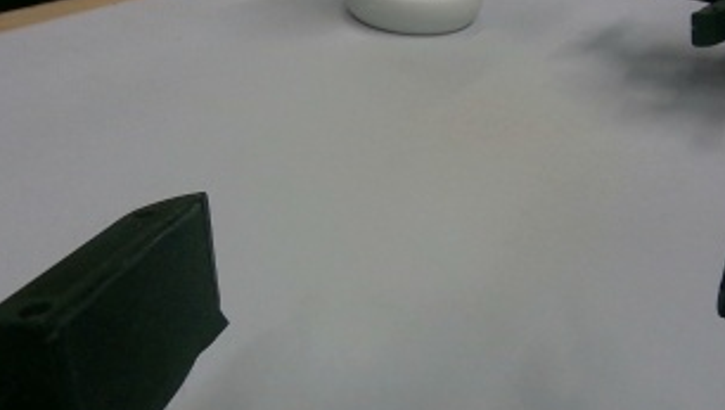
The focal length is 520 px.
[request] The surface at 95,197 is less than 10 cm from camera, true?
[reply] No.
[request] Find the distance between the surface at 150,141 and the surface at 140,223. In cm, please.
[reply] 22.6 cm.
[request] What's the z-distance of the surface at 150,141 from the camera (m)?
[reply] 0.291 m.
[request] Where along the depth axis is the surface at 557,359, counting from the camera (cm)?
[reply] 18.1 cm.
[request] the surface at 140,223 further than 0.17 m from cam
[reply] No.
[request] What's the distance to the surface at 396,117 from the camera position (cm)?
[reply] 31.1 cm.
